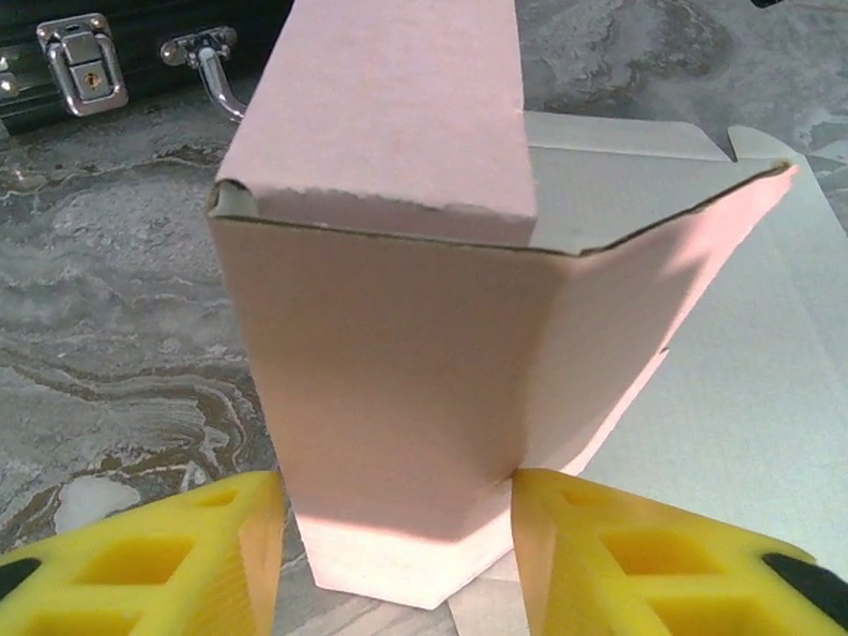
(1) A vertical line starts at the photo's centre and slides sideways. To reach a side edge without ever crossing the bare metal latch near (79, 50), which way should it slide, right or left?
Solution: right
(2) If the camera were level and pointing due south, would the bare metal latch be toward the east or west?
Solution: east
